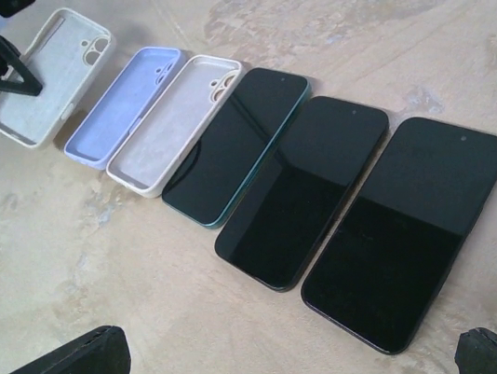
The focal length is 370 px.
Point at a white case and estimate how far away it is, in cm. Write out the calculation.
Location: (150, 156)
Edges: (128, 186), (219, 58)
Size in pixels = sqrt((219 - 128)^2 + (186 - 58)^2) = 157 px
Real size: about 15.1 cm
Distance = focal length * real size / size in pixels = 370 * 15.1 / 157 = 35.6 cm
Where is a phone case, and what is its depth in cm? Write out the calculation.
Location: (67, 55)
Edges: (10, 137), (91, 20)
Size in pixels = sqrt((91 - 10)^2 + (137 - 20)^2) = 142 px
Real size: about 15.4 cm
Distance = focal length * real size / size in pixels = 370 * 15.4 / 142 = 40.1 cm
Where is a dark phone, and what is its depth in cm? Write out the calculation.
Location: (206, 187)
Edges: (187, 214), (282, 73)
Size in pixels = sqrt((282 - 187)^2 + (214 - 73)^2) = 170 px
Real size: about 14.4 cm
Distance = focal length * real size / size in pixels = 370 * 14.4 / 170 = 31.3 cm
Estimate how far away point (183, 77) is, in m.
0.365
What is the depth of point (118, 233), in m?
0.310
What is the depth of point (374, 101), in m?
0.277
